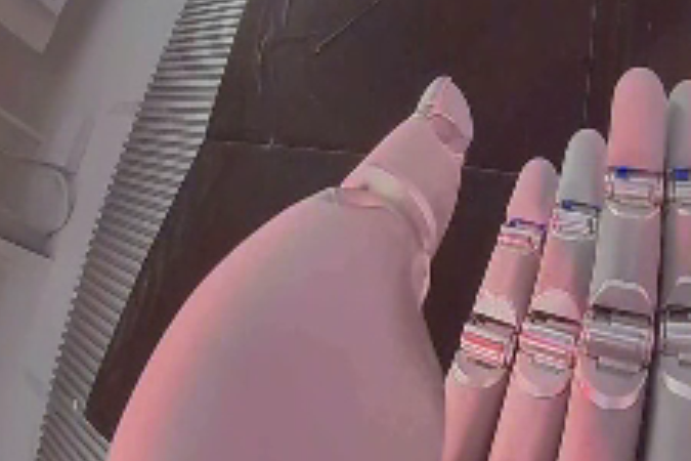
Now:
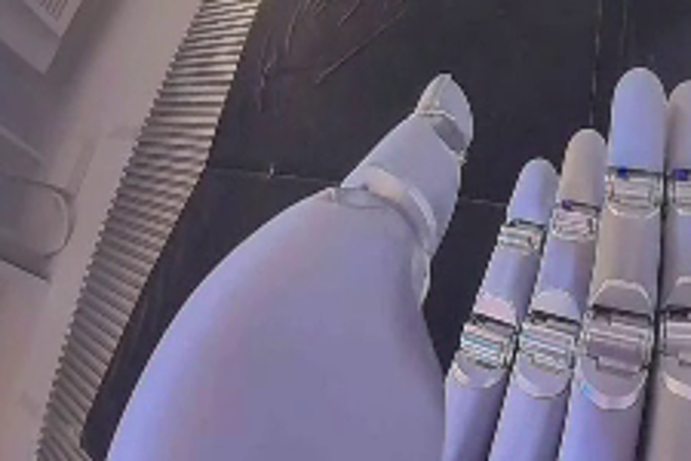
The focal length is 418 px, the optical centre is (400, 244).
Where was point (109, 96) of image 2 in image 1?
[107, 73]
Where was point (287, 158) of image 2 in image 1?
[285, 128]
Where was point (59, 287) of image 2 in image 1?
[61, 264]
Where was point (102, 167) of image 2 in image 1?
[102, 143]
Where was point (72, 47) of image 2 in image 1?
[69, 25]
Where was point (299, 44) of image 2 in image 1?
[297, 15]
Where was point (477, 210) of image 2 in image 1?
[473, 176]
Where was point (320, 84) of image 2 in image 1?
[318, 54]
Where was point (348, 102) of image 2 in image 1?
[346, 72]
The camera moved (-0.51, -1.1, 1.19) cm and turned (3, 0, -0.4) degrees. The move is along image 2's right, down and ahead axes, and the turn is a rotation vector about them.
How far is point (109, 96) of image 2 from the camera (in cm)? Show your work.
In image 1: (107, 73)
Lens distortion: too large to triangulate
Depth ≈ 156.7 cm
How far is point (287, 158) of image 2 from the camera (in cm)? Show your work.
In image 1: (285, 128)
Lens distortion: too large to triangulate
Depth ≈ 107.5 cm
